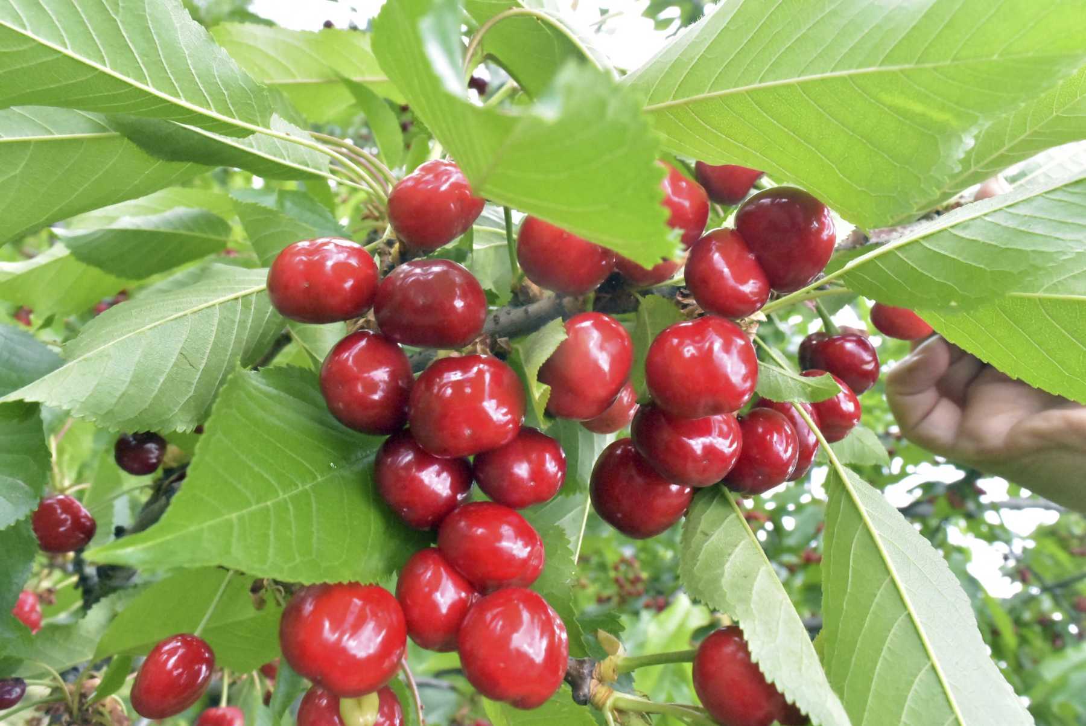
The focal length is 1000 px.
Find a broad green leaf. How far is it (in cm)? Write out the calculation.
Pixel: (275, 495)
Edges: (86, 553), (373, 488)
Size in pixels = √((373 - 86)² + (553 - 488)²) = 294 px
Real size ≈ 5.8 cm
Depth = focal length · real size / size in pixels = 1000 · 5.8 / 294 = 19.7 cm
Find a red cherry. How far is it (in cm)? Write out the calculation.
Pixel: (343, 636)
Edges: (279, 623), (403, 649)
Size in pixels = √((403 - 279)² + (649 - 623)²) = 127 px
Real size ≈ 2.6 cm
Depth = focal length · real size / size in pixels = 1000 · 2.6 / 127 = 20.5 cm
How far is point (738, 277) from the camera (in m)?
0.229
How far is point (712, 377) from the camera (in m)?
0.216
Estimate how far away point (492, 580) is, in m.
0.218
